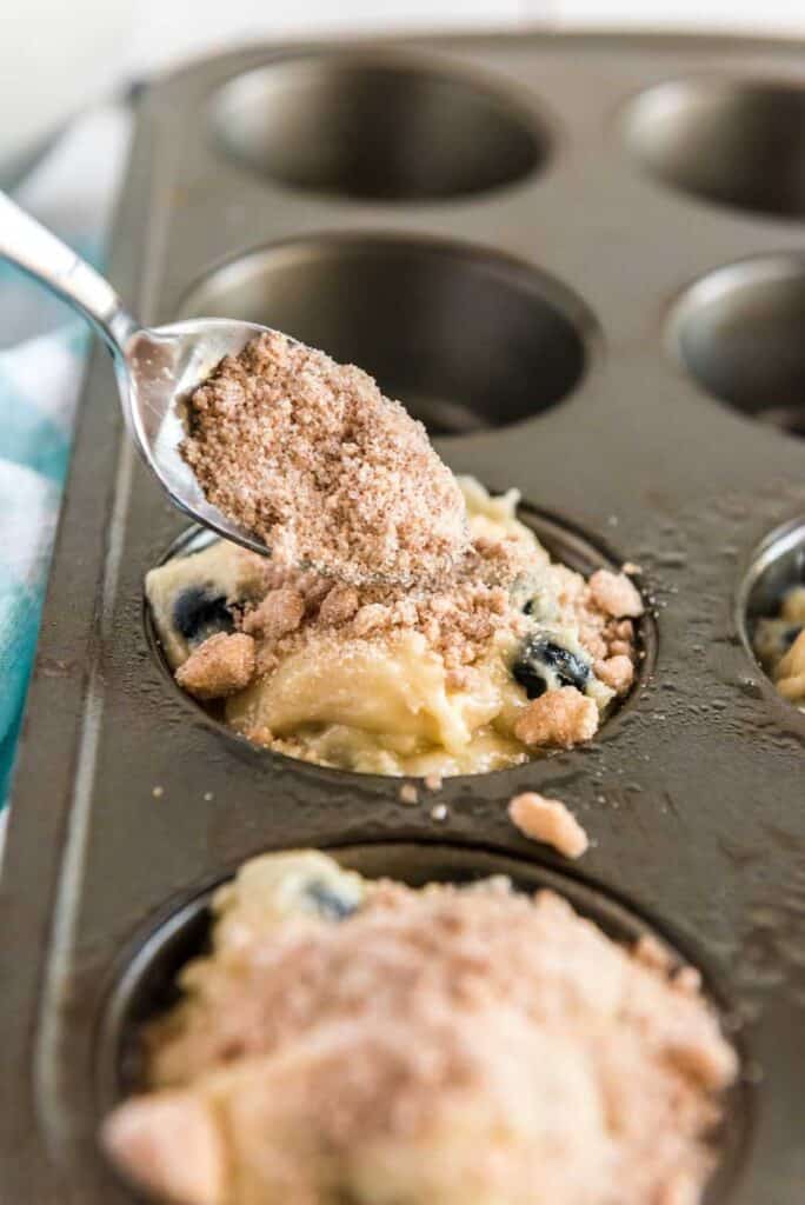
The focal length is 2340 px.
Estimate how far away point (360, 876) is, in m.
0.29
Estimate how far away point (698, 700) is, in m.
0.32
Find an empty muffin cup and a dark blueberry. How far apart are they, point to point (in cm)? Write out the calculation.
Empty muffin cup: at (418, 321), depth ≈ 43.0 cm
Dark blueberry: at (547, 665), depth ≈ 31.8 cm
Difference in the image plane ≈ 6.2 cm
Depth difference = 43.0 − 31.8 = 11.2 cm
Distance = √(difference in the image plane² + depth difference²) = √(6.2² + 11.2²) = 12.8 cm
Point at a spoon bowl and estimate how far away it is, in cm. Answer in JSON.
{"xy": [164, 405], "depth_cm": 32.4}
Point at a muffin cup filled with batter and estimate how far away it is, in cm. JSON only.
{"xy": [403, 651], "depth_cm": 31.1}
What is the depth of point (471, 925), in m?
0.26
